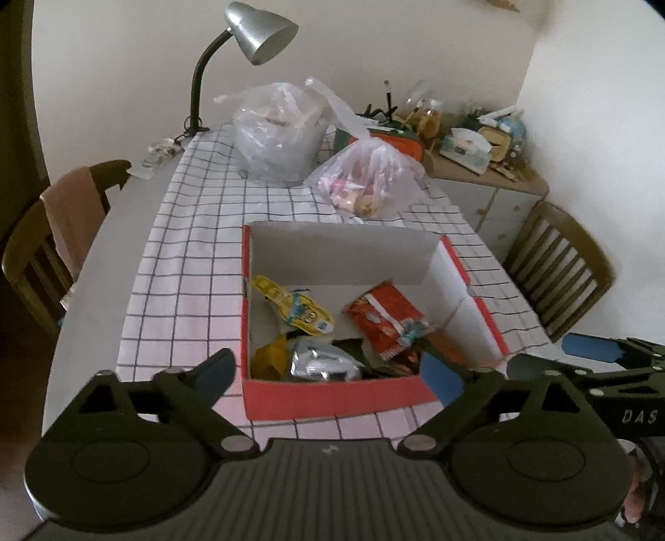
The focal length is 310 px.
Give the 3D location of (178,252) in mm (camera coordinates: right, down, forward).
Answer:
(-241, -39, 457)

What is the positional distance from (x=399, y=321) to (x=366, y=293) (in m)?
0.061

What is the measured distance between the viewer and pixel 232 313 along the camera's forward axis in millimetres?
399

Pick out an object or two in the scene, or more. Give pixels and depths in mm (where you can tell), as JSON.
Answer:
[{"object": "pink cloth", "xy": [75, 217], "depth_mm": 542}, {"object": "red packet", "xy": [386, 320], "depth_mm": 390}, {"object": "large clear plastic bag", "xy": [278, 133]}, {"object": "silver foil packet", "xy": [320, 362], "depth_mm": 224}, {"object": "table", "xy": [96, 291], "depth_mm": 372}, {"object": "yellow cartoon pouch", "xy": [295, 308], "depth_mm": 383}]

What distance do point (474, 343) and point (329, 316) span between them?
0.613 ft

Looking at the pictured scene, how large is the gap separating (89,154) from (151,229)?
654 mm

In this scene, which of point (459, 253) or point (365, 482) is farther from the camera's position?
point (459, 253)

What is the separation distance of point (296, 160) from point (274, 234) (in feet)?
0.973

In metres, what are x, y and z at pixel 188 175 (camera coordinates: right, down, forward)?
(-0.310, -0.224, 0.611)

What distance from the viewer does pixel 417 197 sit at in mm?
597

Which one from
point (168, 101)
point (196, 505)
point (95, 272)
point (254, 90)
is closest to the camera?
point (196, 505)

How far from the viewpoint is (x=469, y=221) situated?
97.6cm

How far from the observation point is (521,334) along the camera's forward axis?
1.495 feet

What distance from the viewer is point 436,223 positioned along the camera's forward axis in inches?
25.80

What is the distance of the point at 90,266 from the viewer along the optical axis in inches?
15.81

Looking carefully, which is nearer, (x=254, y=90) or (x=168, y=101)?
(x=254, y=90)

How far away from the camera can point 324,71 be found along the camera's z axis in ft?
2.685

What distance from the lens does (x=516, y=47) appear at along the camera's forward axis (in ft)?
2.680
